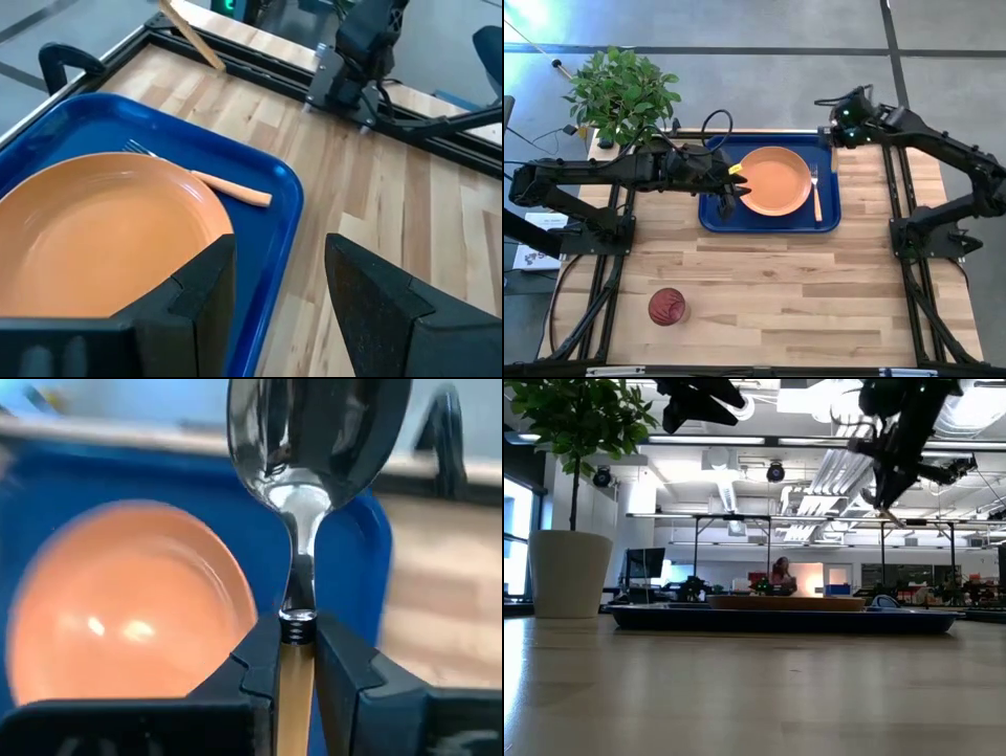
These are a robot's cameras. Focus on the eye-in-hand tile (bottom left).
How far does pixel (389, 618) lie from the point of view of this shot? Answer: 29.1 cm
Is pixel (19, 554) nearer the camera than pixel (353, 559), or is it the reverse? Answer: pixel (353, 559)
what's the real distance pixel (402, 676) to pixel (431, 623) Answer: 25.2 cm
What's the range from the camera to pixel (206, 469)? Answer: 33.8 cm
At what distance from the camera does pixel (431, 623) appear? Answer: 28.2 cm
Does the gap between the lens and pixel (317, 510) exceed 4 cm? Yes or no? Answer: yes
